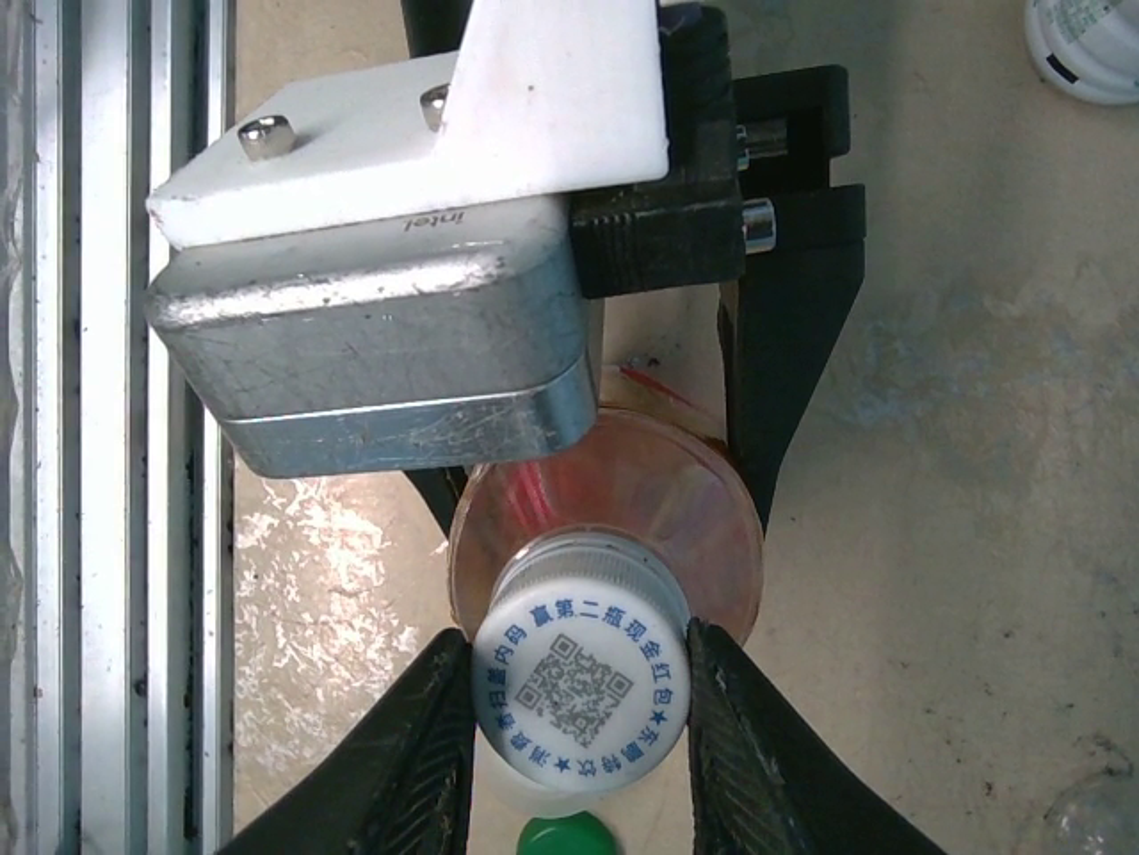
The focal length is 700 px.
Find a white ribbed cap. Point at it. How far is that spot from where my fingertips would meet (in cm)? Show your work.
Where the fingertips would meet: pixel (580, 661), depth ≈ 9.6 cm
White ribbed cap: pixel (579, 642), depth ≈ 9.0 cm
Forward = object depth − fingertip depth = 9.0 − 9.6 = -0.6 cm
Right of the fingertips ≈ 0.0 cm
Down from the fingertips ≈ -0.4 cm
Straight-line distance = √(forward² + right² + down²) = √((-0.6)² + 0.0² + (-0.4)²) = 0.7 cm
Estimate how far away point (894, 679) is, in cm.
27.2
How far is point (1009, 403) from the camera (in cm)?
26.4
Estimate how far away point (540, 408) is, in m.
0.070
